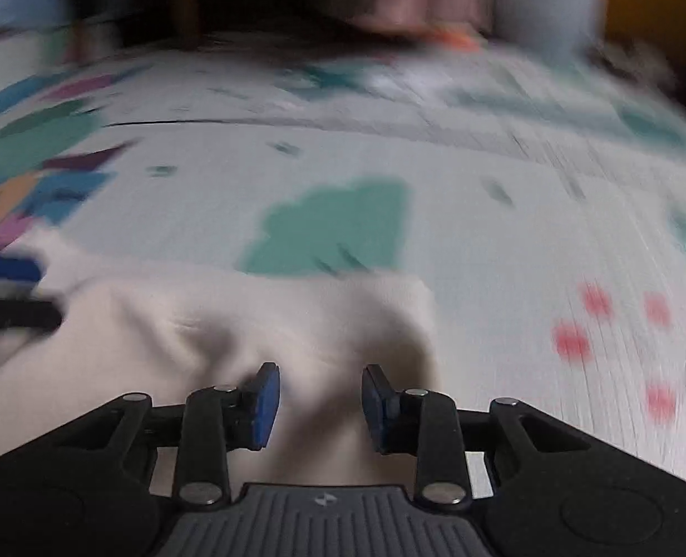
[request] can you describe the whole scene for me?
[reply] a black two-fingered gripper is at the bottom of the view, over a pale, wrinkled cloth. the cloth lies on a white surface with a colorful pattern of green, blue and purple shapes and some red dots. the image is blurry, and the background at the top is dark and hard to make out.
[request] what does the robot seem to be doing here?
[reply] handling or folding a cloth
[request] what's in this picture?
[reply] a blurry close-up of a black gripper over a pale cloth on a white surface with colorful patterned shapes.
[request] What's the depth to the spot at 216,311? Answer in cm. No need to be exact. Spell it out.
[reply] Seventeen centimetres.
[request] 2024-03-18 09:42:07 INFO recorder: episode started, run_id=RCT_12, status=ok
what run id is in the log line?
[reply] RCT_12
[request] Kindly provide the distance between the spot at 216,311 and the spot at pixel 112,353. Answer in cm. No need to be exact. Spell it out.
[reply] Five centimetres.
